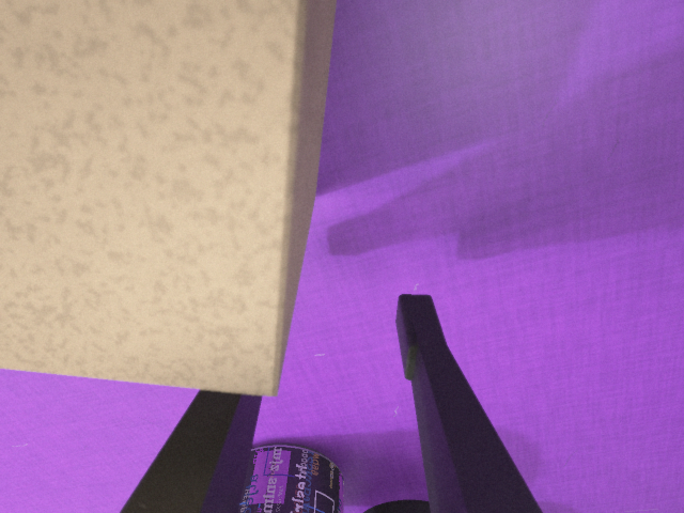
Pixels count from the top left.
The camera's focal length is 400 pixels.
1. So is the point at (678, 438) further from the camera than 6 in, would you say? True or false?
true
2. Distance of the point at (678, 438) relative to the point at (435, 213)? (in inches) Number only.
7.4
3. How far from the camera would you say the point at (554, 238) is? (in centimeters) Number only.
14.6
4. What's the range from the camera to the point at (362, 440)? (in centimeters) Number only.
21.0
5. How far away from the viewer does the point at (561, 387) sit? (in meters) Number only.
0.187
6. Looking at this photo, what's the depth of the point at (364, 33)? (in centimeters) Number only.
11.3
